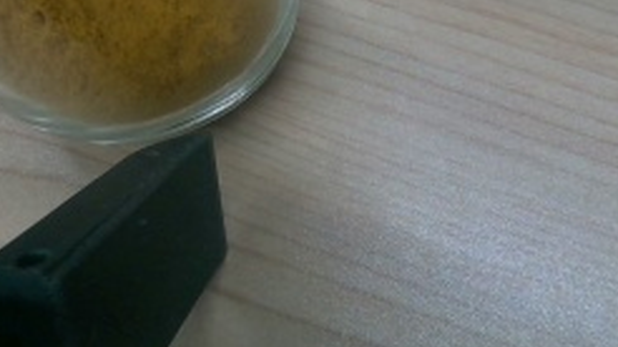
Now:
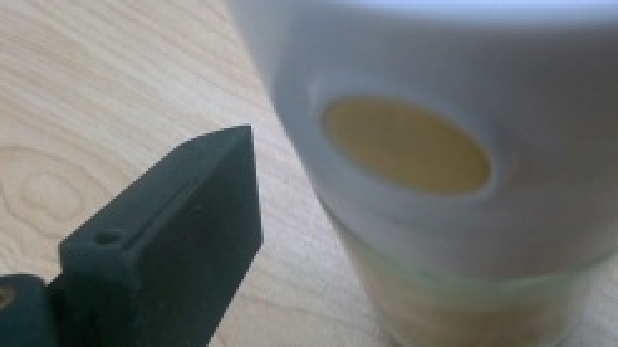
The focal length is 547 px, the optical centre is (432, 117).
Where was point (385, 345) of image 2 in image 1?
[43, 146]
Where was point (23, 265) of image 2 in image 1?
out of view
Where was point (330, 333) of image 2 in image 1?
out of view
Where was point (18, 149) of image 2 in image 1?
out of view
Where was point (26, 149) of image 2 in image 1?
out of view
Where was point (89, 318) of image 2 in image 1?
on the gripper
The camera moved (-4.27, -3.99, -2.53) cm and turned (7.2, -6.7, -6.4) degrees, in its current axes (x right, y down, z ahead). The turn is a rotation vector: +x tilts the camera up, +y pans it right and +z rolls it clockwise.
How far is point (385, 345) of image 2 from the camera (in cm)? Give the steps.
Same point in image 1: (43, 146)
Lens distortion: small
Corrected for the turn = (43, 146) rotated by (-7.2, 6.7, 6.4) degrees = (125, 173)
Parallax in x = 125 - 385 = -260 px
Pixels from centre = 125 - 432 = -307 px
Depth = (focal length * move right - pixels from centre * move ahead) / parallax = (547 * (-4.27) - (-307) * (-2.53)) / (-260) = (-2335.69 - 776.71) / (-260) = -3112.4 / (-260) = 12.0 cm
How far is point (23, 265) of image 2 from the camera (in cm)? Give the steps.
Same point in image 1: out of view, so can't triangulate
Depth by eye ~ 13.9 cm
